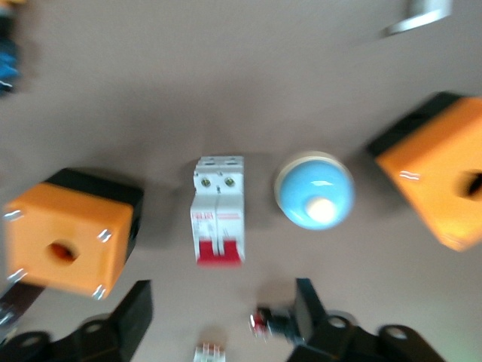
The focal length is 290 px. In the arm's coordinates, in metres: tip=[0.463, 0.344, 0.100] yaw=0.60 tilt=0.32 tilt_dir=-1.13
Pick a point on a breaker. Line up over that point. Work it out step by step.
Breaker: at (219, 210)
Spot straight below the gripper: (230, 238)
Error right in the picture ≈ -0.008 m
Error up in the picture ≈ 0.021 m
Picture right, in the arm's axes = (cos(yaw), sin(yaw)) = (cos(0.60), sin(0.60)) = (0.825, 0.565)
Picture up, in the arm's axes = (-sin(yaw), cos(yaw)) = (-0.565, 0.825)
Move = error right * picture right + error up * picture up = -0.008 * (0.825, 0.565) + 0.021 * (-0.565, 0.825) = (-0.018, 0.013) m
Target = tip + move = (0.463, 0.344) + (-0.018, 0.013) = (0.445, 0.357) m
Length of the move = sqrt((-0.018)^2 + 0.013^2) = 0.022 m
Lined up already (within 0.02 m)? 0.022 >= 0.02, so no
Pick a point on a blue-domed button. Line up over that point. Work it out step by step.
Blue-domed button: at (314, 190)
Spot straight below the gripper: (230, 238)
Error right in the picture ≈ 0.062 m
Error up in the picture ≈ 0.025 m
Picture right, in the arm's axes = (cos(yaw), sin(yaw)) = (cos(0.60), sin(0.60)) = (0.825, 0.565)
Picture up, in the arm's axes = (-sin(yaw), cos(yaw)) = (-0.565, 0.825)
Move = error right * picture right + error up * picture up = 0.062 * (0.825, 0.565) + 0.025 * (-0.565, 0.825) = (0.037, 0.056) m
Target = tip + move = (0.463, 0.344) + (0.037, 0.056) = (0.500, 0.400) m
Length of the move = sqrt(0.037^2 + 0.056^2) = 0.067 m
Lined up already (within 0.02 m)? 0.067 >= 0.02, so no
